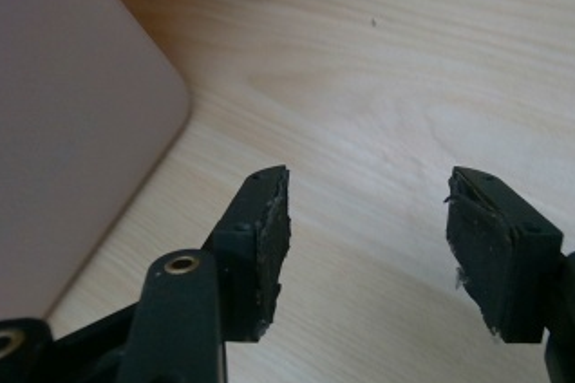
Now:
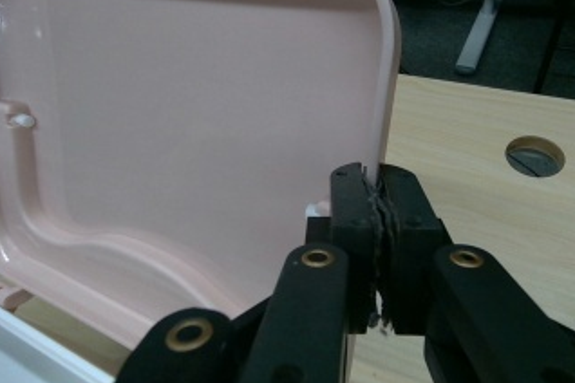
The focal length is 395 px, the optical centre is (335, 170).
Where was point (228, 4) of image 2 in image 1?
out of view
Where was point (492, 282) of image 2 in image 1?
on the gripper
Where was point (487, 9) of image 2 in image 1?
out of view
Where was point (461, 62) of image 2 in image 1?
out of view
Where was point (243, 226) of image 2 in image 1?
out of view
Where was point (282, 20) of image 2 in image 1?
out of view
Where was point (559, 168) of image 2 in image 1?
out of view
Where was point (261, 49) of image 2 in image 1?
out of view
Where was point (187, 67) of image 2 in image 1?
out of view
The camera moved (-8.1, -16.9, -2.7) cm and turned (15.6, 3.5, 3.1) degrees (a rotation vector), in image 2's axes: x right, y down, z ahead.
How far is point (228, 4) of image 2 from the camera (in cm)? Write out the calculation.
Same point in image 1: out of view, so can't triangulate
Estimated depth ≈ 16.1 cm
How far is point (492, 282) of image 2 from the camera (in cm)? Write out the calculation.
Same point in image 1: it moves with the camera, so can't triangulate
Estimated depth ≈ 6.5 cm
